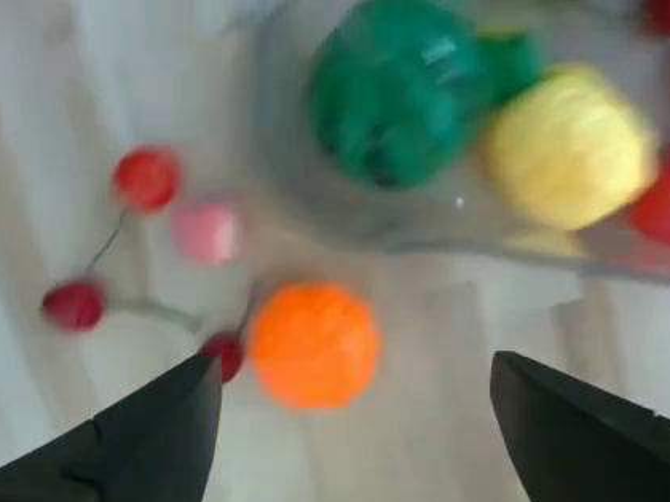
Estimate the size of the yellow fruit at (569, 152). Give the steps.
Real span ≈ 5.0 cm
Edges: (521, 94), (617, 209)
Apparent span = √((617 − 521)² + (209 − 94)²) = 150 px
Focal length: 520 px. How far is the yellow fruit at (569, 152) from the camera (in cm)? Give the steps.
Distance = focal length × real span ÷ apparent span = 520 × 5.0 ÷ 150 = 17.3 cm
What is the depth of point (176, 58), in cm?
20.5
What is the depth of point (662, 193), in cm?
18.4
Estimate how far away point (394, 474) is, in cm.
24.2
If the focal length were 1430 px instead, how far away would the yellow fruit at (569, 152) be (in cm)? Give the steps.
Distance = focal length × real span ÷ apparent span = 1430 × 5.0 ÷ 150 = 47.7 cm
